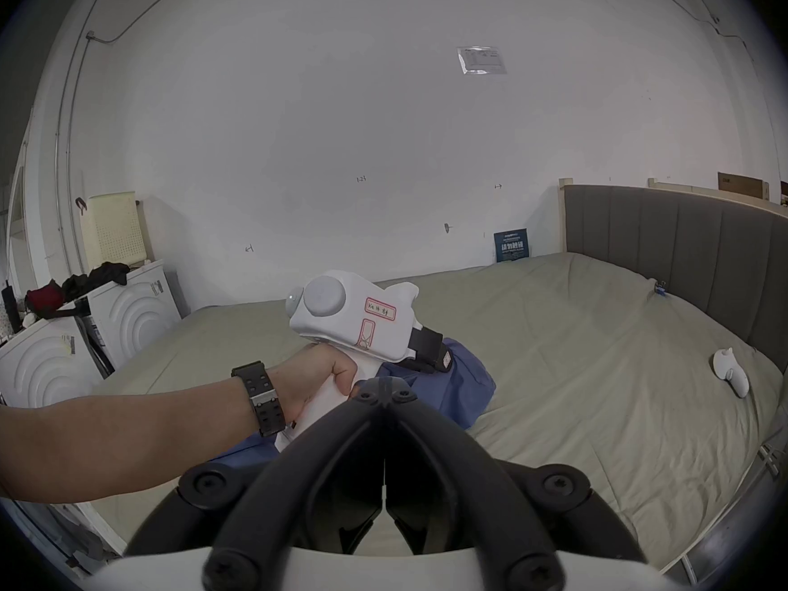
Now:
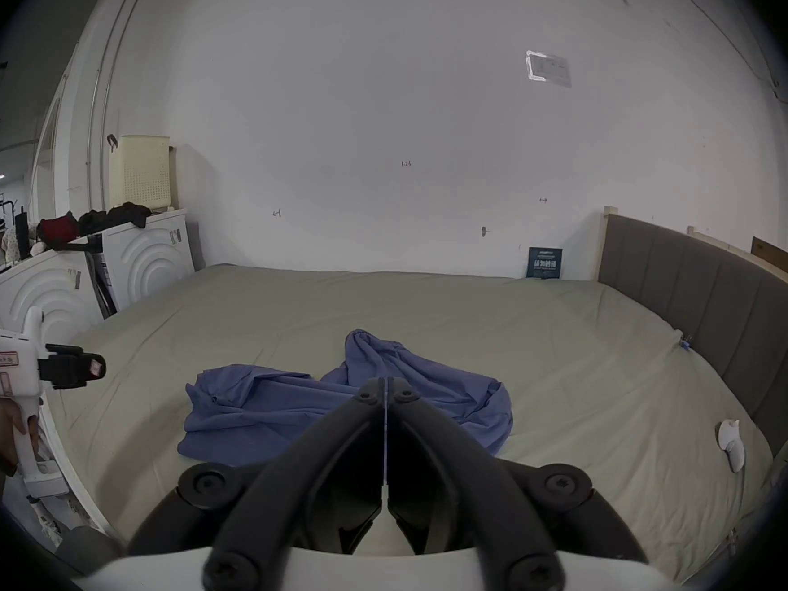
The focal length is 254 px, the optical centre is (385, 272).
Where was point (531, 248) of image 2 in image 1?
[495, 234]
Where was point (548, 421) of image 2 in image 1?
[531, 388]
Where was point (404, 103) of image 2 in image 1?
[350, 122]
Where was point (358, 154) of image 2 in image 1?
[315, 178]
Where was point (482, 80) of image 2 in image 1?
[420, 85]
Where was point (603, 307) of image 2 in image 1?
[573, 274]
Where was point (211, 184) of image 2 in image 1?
[182, 231]
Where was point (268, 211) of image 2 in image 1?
[241, 247]
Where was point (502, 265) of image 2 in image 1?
[471, 256]
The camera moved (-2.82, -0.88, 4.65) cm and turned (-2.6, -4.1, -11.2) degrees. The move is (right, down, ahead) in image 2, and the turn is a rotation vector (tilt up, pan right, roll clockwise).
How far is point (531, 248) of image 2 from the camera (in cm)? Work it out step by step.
Match in image 1: (495, 234)
Lens distortion: too large to triangulate
Estimated depth ≈ 101.9 cm
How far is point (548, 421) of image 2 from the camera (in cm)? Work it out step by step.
Match in image 1: (531, 388)
Lens distortion: too large to triangulate
Estimated depth ≈ 32.2 cm
